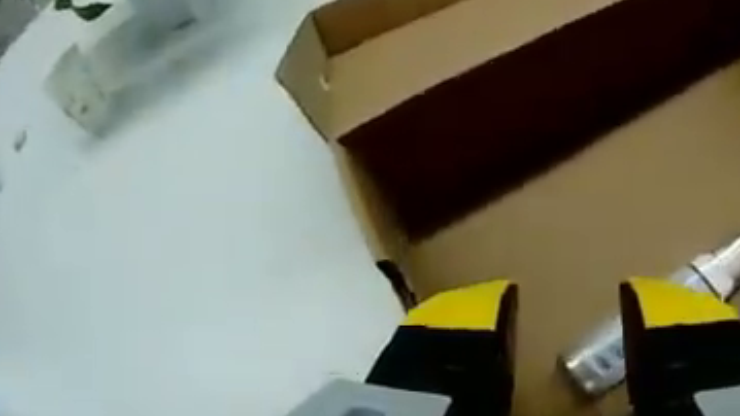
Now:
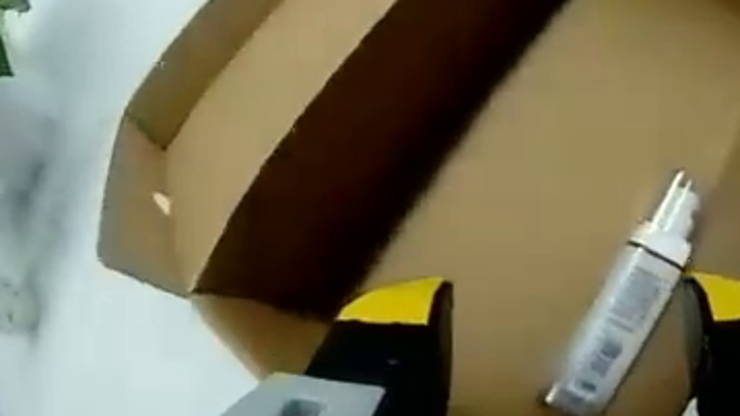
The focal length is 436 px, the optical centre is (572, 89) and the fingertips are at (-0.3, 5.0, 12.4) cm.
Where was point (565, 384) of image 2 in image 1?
[588, 357]
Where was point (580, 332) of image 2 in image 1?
[611, 322]
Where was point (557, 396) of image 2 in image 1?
[578, 365]
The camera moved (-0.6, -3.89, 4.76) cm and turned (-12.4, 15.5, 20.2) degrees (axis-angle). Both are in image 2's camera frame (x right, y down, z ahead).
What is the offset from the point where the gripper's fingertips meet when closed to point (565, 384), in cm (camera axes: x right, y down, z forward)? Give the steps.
In image 1: (588, 357)
Lens distortion: too large to triangulate
Depth by eye ≈ 14.8 cm
Right of the camera ≈ -0.3 cm
Down from the camera ≈ 12.0 cm
From the fingertips = (right, down, depth) - fingertips = (-0.3, 12.0, 14.8) - (-0.3, 5.0, 12.4) = (0.0, 7.0, 2.4) cm
Would the fingertips close on that exact spot? no
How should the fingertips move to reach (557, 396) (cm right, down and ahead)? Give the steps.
In image 1: (578, 365)
Lens distortion: too large to triangulate
Depth by eye ≈ 14.6 cm
Right of the camera ≈ -0.6 cm
Down from the camera ≈ 12.5 cm
From the fingertips = (right, down, depth) - fingertips = (-0.6, 12.5, 14.6) - (-0.3, 5.0, 12.4) = (-0.3, 7.5, 2.2) cm
Would the fingertips close on that exact spot? no
